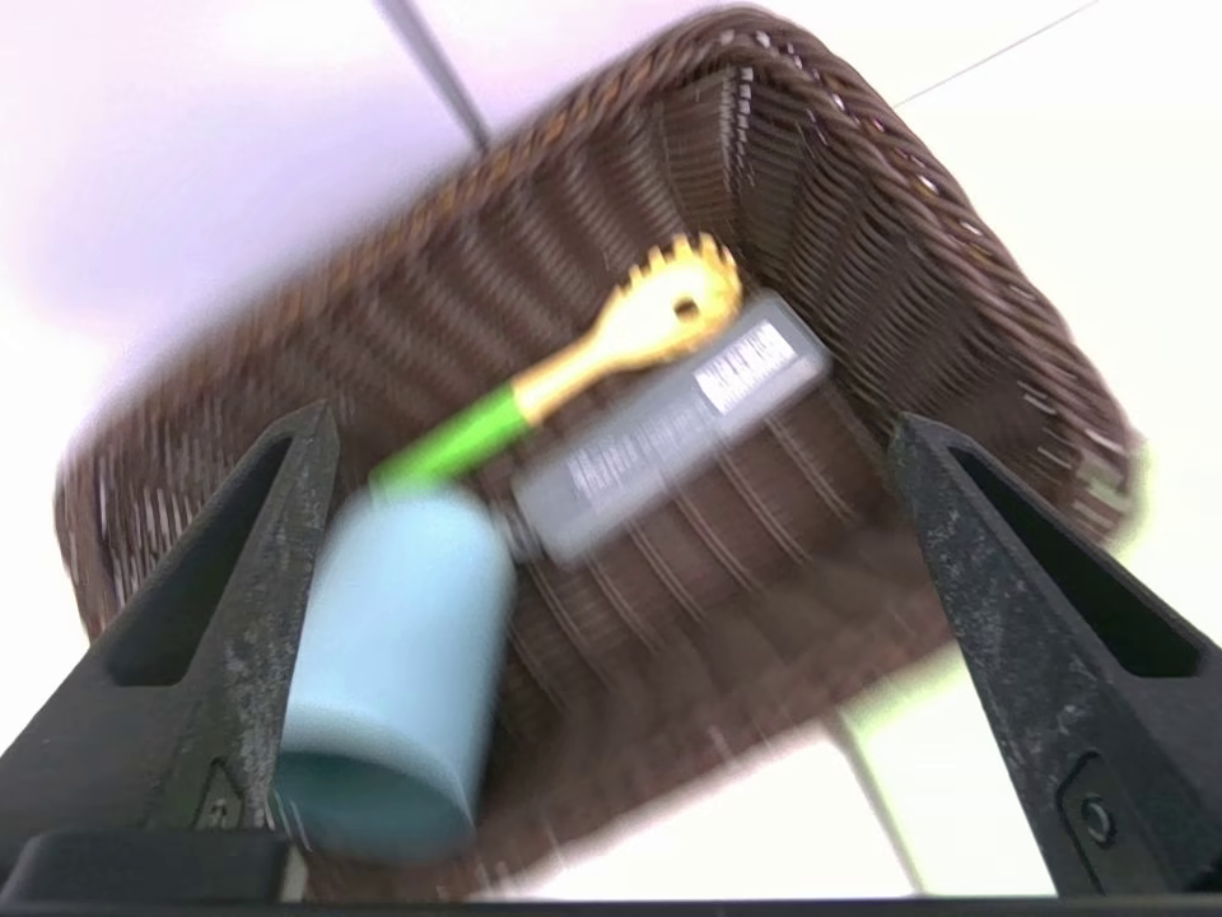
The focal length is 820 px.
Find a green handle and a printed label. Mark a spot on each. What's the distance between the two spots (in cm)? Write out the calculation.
Green handle: at (601, 357), depth: about 32.5 cm
Printed label: at (747, 367), depth: about 30.2 cm
Gap in the image plane: about 5.3 cm
Depth gap = 32.5 - 30.2 = 2.3 cm
Distance = sqrt(gap in the image plane^2 + depth gap^2) = sqrt(5.3^2 + 2.3^2) = 5.8 cm
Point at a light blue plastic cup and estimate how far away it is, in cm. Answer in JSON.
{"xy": [396, 675], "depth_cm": 23.5}
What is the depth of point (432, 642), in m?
0.249
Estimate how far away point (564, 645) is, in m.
0.324
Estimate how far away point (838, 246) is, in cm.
27.0
